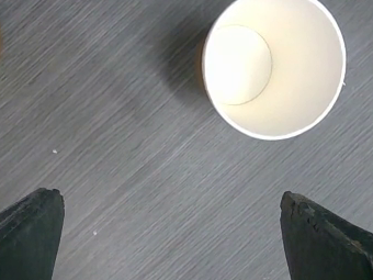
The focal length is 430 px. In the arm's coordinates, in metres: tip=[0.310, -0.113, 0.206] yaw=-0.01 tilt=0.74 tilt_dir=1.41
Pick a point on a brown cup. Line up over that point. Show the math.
Brown cup: at (274, 63)
Spot straight below the gripper: (137, 131)
Offset right in the picture ~ 0.106 m
Offset up in the picture ~ 0.054 m
Picture right, in the arm's axes = (cos(yaw), sin(yaw)) = (cos(-0.01), sin(-0.01)) = (1.000, -0.010)
Picture up, in the arm's axes = (-sin(yaw), cos(yaw)) = (0.010, 1.000)
Move = offset right * picture right + offset up * picture up = 0.106 * (1.000, -0.010) + 0.054 * (0.010, 1.000) = (0.107, 0.053) m
Goal = tip + move = (0.310, -0.113) + (0.107, 0.053) = (0.417, -0.060) m
Length of the move = sqrt(0.107**2 + 0.053**2) = 0.119 m
Lined up before moving (within 0.02 m)? 0.119 >= 0.02, so no
